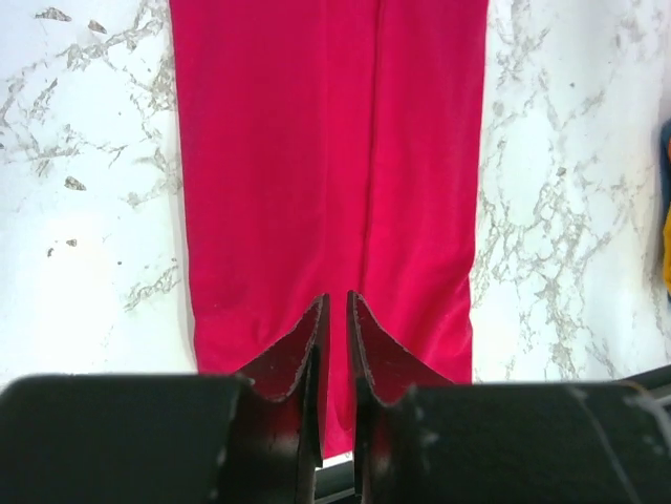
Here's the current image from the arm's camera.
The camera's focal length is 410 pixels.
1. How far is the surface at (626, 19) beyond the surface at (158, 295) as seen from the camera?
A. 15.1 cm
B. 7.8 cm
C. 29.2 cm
A. 15.1 cm
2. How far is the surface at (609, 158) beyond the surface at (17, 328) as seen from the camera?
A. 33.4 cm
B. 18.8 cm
B. 18.8 cm
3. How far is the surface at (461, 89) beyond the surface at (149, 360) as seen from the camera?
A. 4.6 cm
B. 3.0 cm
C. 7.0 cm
C. 7.0 cm
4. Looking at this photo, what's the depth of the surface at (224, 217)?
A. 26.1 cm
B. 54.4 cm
A. 26.1 cm
